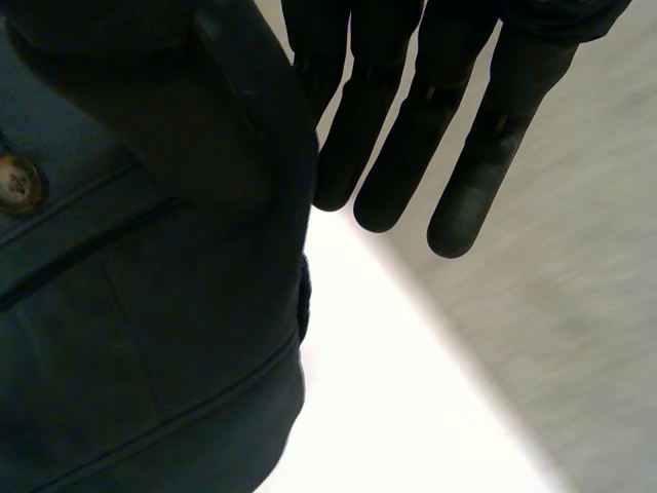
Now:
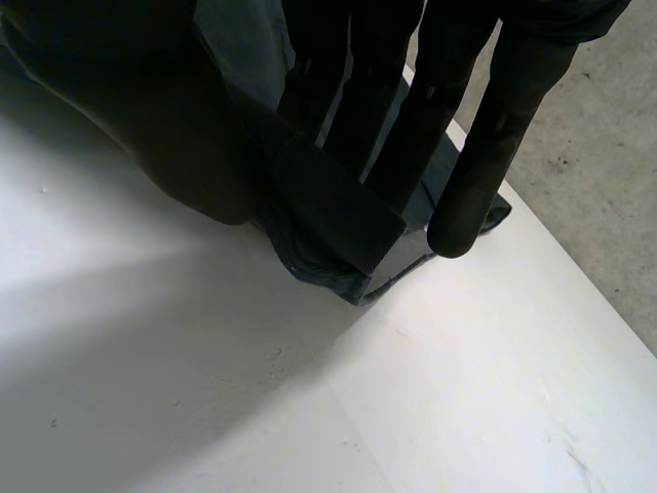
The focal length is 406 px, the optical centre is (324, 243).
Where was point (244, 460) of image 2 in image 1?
out of view
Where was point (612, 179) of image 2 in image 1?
[467, 284]
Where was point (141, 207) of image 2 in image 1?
out of view
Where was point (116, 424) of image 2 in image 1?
out of view
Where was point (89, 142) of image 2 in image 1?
out of view
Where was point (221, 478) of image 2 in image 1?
out of view
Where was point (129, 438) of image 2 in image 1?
out of view
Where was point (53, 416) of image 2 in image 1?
out of view
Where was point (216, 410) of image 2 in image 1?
out of view
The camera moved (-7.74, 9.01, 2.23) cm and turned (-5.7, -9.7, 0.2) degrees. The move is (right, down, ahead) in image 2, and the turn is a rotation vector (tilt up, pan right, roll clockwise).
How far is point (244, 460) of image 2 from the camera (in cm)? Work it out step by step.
Match in image 1: out of view, so can't triangulate
Estimated depth ≈ 14.1 cm
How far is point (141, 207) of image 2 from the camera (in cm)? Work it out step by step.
Match in image 1: out of view, so can't triangulate
Estimated depth ≈ 18.1 cm
